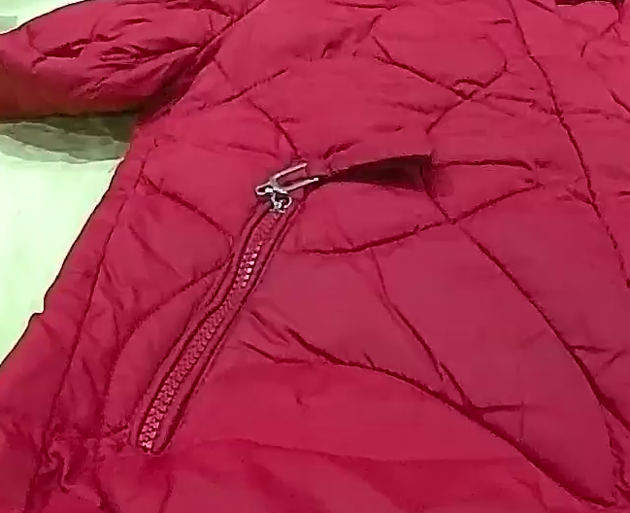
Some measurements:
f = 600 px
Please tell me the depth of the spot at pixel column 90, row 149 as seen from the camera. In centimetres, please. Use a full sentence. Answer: Measured from the camera, the spot at pixel column 90, row 149 is 36.1 cm away.
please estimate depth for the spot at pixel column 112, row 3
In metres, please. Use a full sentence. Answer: The range from the camera to the spot at pixel column 112, row 3 is 0.369 m.
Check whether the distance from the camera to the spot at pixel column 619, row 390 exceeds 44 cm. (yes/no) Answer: No.
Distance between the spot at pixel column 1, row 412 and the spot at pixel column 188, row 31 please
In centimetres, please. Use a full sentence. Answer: Measured point to point, the spot at pixel column 1, row 412 and the spot at pixel column 188, row 31 are 26.7 cm apart.
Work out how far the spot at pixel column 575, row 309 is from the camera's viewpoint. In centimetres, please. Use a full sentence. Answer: The distance between the lens and the spot at pixel column 575, row 309 is 21.2 cm.
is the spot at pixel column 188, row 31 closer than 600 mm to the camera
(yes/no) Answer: Yes.
